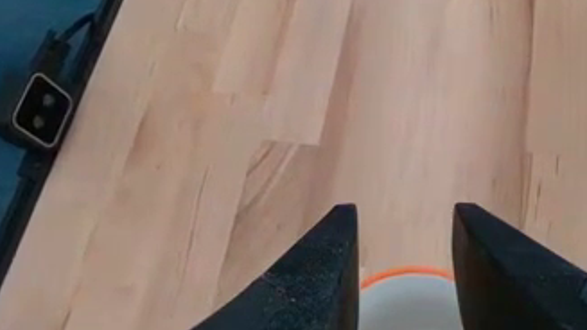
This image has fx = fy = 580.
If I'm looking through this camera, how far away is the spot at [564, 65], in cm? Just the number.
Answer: 38.9
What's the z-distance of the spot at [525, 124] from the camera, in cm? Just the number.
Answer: 37.9
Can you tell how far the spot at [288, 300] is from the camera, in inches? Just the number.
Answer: 2.7
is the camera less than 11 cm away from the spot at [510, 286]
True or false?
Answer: true
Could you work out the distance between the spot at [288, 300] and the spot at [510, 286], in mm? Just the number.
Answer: 29
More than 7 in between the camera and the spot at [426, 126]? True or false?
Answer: true
